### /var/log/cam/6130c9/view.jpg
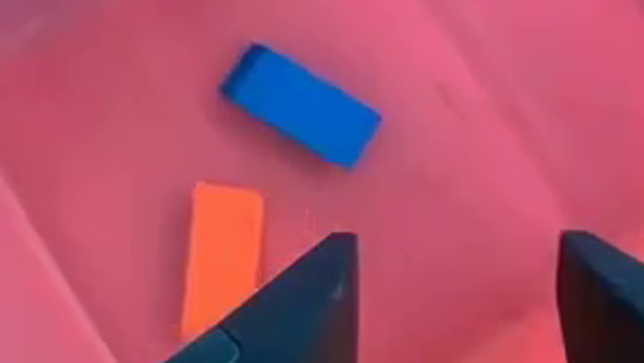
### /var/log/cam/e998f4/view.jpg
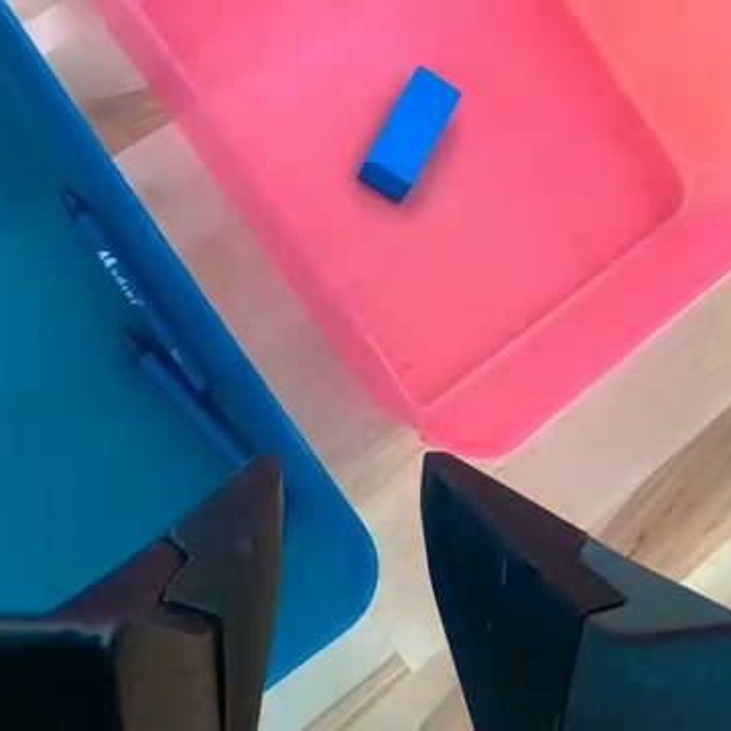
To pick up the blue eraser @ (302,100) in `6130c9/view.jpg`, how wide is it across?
Somewhere near 0.022 meters.
